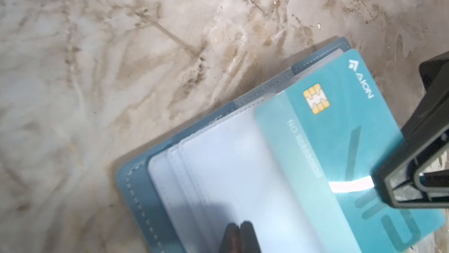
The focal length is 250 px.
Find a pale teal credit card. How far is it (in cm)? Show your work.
Location: (329, 127)
Edge pixels: (296, 196), (402, 138)
Apparent span = sqrt((402 - 296)^2 + (196 - 138)^2) = 121 px
Actual span: about 5.4 cm
Depth = focal length * actual span / apparent span = 250 * 5.4 / 121 = 11.2 cm
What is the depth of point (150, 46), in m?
0.112
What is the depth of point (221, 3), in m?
0.136
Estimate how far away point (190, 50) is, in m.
0.120
